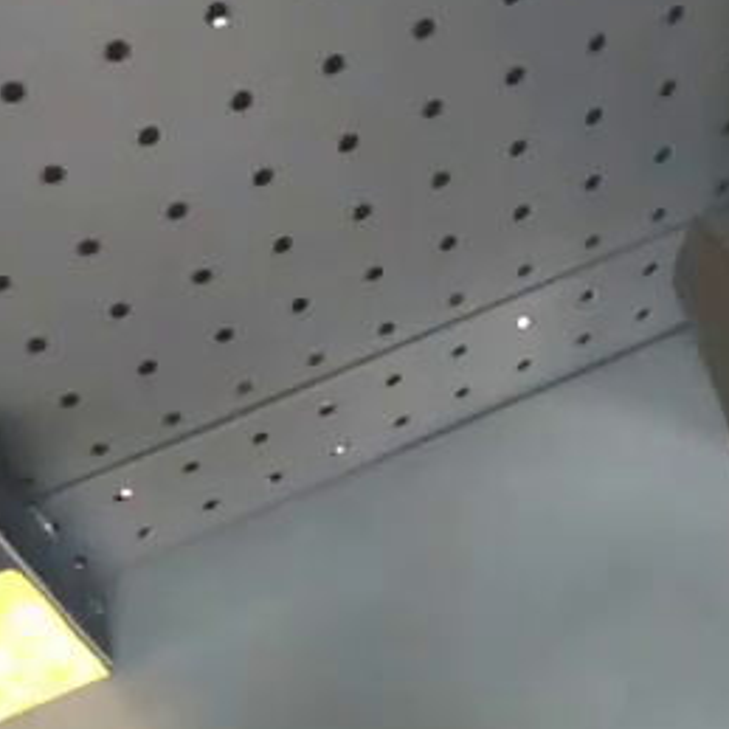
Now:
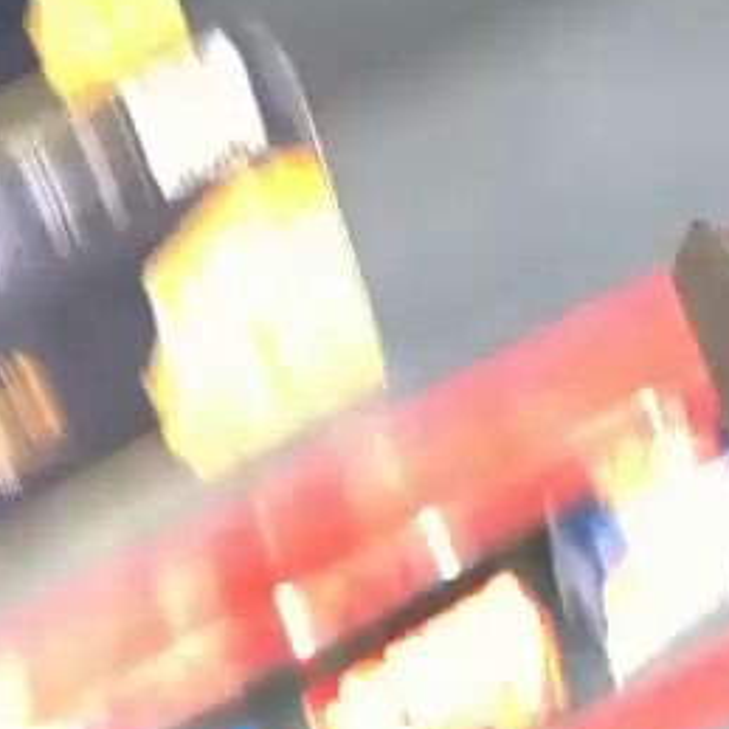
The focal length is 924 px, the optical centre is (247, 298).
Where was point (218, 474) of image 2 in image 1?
out of view
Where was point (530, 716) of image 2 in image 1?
out of view
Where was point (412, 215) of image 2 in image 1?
out of view
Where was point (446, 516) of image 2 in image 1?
out of view
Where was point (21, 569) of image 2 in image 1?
out of view
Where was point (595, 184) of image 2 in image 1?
out of view
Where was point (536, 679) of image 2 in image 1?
out of view
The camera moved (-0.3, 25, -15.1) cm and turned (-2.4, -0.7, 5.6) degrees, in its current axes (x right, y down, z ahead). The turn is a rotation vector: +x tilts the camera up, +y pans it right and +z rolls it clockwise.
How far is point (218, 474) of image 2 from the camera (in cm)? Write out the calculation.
Same point in image 1: out of view, so can't triangulate
Depth by eye ≈ 27.4 cm
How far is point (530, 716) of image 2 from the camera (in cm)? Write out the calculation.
Same point in image 1: out of view, so can't triangulate
Depth by eye ≈ 52.8 cm
